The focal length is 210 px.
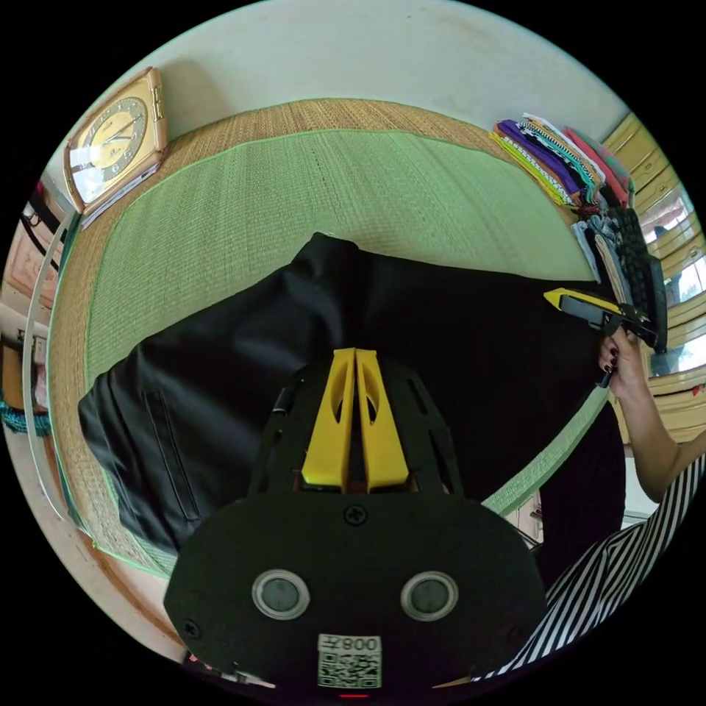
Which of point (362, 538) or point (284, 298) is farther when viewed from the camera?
point (284, 298)

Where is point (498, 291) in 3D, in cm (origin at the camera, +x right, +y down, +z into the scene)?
(21.1, -10.5, 25.9)

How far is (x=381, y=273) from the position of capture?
0.236m

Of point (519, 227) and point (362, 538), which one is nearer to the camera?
point (362, 538)

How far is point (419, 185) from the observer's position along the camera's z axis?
28.2cm

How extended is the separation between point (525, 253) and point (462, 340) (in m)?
0.281

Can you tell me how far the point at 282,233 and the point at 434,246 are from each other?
0.213m

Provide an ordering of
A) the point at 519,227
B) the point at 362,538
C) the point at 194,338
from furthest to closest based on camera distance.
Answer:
the point at 519,227 > the point at 194,338 > the point at 362,538

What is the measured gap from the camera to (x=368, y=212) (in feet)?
0.846

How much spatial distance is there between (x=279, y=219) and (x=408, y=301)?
0.214m

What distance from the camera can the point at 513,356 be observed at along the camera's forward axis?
0.249 metres

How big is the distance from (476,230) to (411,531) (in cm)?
41.1

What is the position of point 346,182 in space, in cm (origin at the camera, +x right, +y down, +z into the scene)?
(-1.8, -28.9, 26.2)

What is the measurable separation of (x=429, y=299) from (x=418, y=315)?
0.087ft

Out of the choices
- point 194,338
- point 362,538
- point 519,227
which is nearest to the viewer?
point 362,538

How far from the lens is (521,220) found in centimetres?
31.6

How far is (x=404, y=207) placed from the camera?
0.268m

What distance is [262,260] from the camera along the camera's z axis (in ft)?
0.754

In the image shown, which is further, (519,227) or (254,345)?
(519,227)

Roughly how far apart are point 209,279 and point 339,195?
22.4 centimetres

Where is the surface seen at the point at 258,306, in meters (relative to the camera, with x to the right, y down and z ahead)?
(-0.111, -0.062, 0.212)

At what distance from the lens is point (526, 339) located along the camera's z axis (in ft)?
0.835

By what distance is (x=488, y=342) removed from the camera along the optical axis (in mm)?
244
